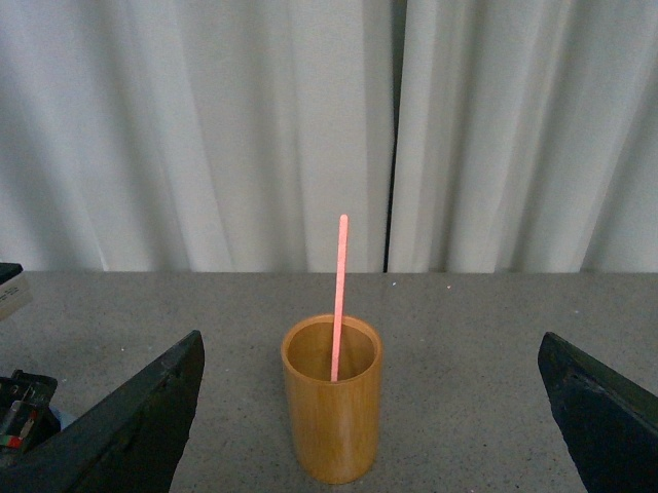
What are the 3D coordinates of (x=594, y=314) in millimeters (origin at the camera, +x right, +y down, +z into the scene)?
(361, 86, 553)

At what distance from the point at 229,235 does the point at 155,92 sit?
8.59 inches

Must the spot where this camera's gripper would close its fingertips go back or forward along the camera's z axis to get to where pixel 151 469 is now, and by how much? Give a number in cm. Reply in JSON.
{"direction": "back", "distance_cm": 2.2}

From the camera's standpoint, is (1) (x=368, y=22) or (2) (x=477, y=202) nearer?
(1) (x=368, y=22)

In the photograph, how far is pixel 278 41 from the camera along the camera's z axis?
516mm

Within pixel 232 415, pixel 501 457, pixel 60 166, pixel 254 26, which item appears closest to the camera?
pixel 501 457

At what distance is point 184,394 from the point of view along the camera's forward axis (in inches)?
3.50

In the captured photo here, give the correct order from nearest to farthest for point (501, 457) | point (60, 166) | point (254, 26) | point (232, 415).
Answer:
point (501, 457) → point (232, 415) → point (254, 26) → point (60, 166)

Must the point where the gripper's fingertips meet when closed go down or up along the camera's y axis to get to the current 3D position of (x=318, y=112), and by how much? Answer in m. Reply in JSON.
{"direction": "up", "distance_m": 0.202}

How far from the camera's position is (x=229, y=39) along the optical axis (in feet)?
1.603

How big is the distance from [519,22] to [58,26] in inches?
21.52

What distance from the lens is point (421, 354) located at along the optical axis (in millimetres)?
491

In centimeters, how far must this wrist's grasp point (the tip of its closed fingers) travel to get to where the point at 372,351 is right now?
24.4

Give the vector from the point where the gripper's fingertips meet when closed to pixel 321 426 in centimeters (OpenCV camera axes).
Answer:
(-1.4, 11.4, 21.6)

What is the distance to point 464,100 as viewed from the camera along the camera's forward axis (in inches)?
21.90

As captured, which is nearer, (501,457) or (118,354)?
(501,457)

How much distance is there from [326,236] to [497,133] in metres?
0.279

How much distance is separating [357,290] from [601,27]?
450mm

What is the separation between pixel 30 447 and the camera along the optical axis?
259 millimetres

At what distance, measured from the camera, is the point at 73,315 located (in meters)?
0.571

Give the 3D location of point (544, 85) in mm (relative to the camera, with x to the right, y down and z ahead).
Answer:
(273, -212, 517)

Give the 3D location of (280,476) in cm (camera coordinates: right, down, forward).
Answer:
(-4.4, 20.1, 36.4)

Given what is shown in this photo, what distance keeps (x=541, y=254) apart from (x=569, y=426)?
646 mm

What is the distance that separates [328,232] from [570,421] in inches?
21.26

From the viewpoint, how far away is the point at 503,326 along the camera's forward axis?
0.534 m

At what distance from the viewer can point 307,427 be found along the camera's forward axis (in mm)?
325

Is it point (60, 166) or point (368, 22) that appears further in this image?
point (60, 166)
